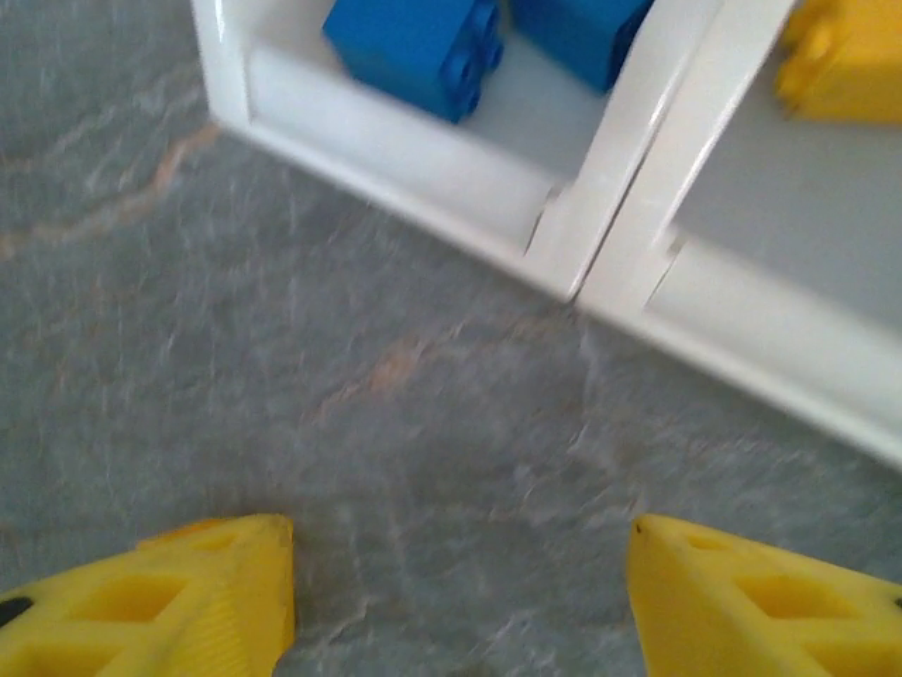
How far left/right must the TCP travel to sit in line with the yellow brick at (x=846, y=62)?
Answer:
9.7 cm right
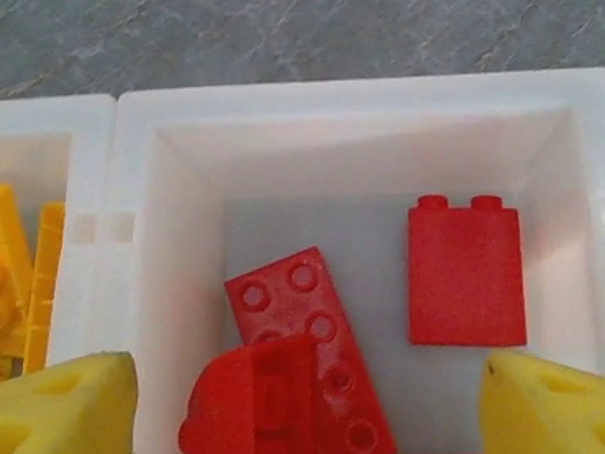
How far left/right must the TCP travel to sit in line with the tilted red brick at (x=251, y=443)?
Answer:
1.3 cm left
